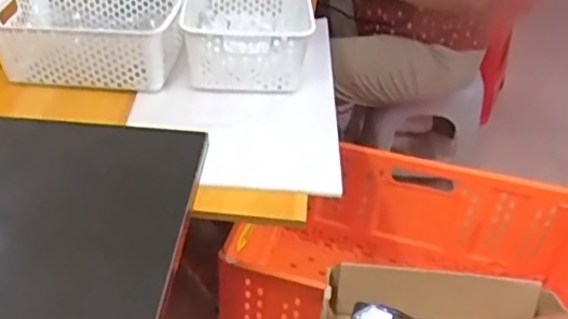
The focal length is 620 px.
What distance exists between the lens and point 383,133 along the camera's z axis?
1582 millimetres

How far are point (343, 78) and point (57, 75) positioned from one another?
62.2cm

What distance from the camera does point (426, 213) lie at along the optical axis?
1.351 metres

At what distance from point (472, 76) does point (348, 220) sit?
0.429 metres

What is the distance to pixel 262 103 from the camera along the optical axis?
1021 mm

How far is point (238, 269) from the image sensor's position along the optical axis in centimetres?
103.8

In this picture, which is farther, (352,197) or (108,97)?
(352,197)

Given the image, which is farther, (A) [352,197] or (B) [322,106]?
(A) [352,197]

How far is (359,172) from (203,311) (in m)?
0.435

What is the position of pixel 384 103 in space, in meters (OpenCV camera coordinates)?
(0.222, -0.124, 1.414)

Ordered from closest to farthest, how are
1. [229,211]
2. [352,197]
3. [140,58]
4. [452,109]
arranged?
1. [229,211]
2. [140,58]
3. [352,197]
4. [452,109]

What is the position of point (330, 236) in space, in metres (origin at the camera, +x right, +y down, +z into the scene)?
(0.107, 0.176, 1.435)

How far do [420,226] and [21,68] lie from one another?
2.859 ft

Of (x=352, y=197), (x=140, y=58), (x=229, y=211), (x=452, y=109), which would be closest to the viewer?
(x=229, y=211)

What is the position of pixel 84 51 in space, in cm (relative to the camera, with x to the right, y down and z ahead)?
(-31.3, -17.0, 96.1)

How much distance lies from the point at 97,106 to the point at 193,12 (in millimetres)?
289

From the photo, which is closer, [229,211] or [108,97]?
[229,211]

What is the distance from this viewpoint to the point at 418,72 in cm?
139.4

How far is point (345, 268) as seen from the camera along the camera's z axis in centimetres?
84.5

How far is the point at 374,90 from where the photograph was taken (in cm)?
138.0

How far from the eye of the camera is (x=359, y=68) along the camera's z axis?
4.423 ft

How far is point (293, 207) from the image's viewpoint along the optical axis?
0.808 m

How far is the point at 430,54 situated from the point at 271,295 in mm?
645
